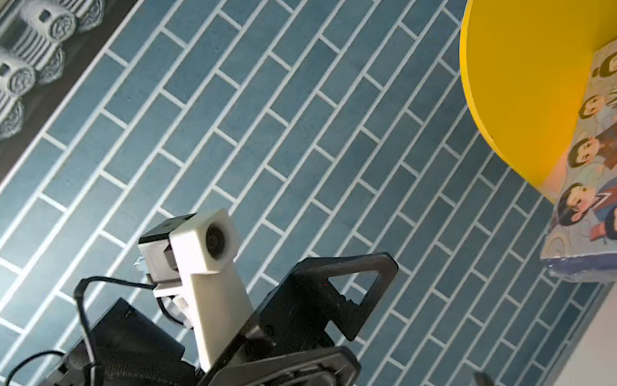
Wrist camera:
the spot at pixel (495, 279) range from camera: 26.7 inches
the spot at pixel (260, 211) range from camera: 24.9 inches
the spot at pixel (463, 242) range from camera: 26.1 inches
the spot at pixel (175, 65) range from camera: 23.3 inches
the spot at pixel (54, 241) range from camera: 24.5 inches
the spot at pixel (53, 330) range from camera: 25.3 inches
